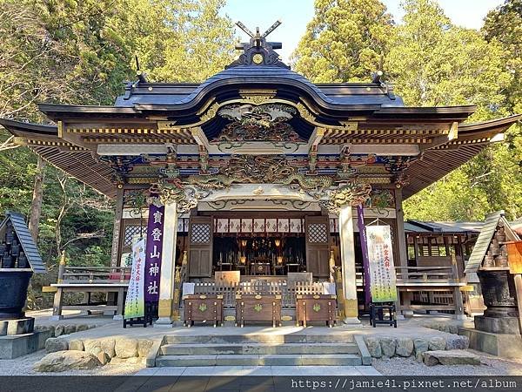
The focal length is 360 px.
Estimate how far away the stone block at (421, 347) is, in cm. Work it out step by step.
Opposite edges: (419, 338), (419, 353)
Actual span ≈ 26.3 cm
Apparent span = 353 - 338 = 15 px
Distance from the camera = focal length · actual span / apparent span = 360 · 26.3 / 15 = 631.2 cm
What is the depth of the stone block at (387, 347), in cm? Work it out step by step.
Opposite edges: (388, 338), (388, 357)
Actual span ≈ 33.0 cm
Apparent span = 357 - 338 = 19 px
Distance from the camera = focal length · actual span / apparent span = 360 · 33.0 / 19 = 625.3 cm
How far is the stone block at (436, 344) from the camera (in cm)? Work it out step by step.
Opposite edges: (428, 343), (446, 343)
Actual span ≈ 31.6 cm
Apparent span = 446 - 428 = 18 px
Distance from the camera = focal length · actual span / apparent span = 360 · 31.6 / 18 = 632.0 cm
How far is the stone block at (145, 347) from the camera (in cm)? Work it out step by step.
Opposite edges: (145, 338), (145, 356)
Actual span ≈ 30.8 cm
Apparent span = 356 - 338 = 18 px
Distance from the camera = focal length · actual span / apparent span = 360 · 30.8 / 18 = 616.0 cm
